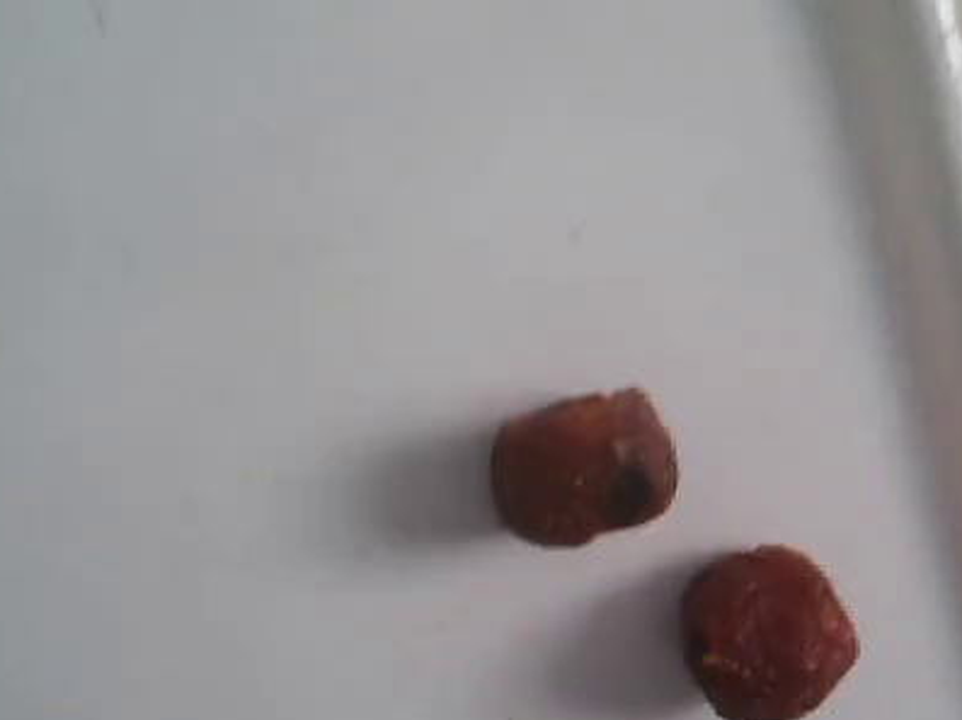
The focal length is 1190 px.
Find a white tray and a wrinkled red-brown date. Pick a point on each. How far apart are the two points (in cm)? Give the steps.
White tray: pixel (214, 280), depth ~ 16.7 cm
Wrinkled red-brown date: pixel (766, 624), depth ~ 18.0 cm
Offset across the image ~ 9.3 cm
Depth offset = 18.0 - 16.7 = 1.3 cm
Straight-line distance = sqrt(offset across the image**2 + depth offset**2) = sqrt(9.3**2 + 1.3**2) = 9.4 cm
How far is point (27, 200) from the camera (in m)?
0.159
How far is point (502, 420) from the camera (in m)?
0.183
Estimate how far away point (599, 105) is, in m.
0.177
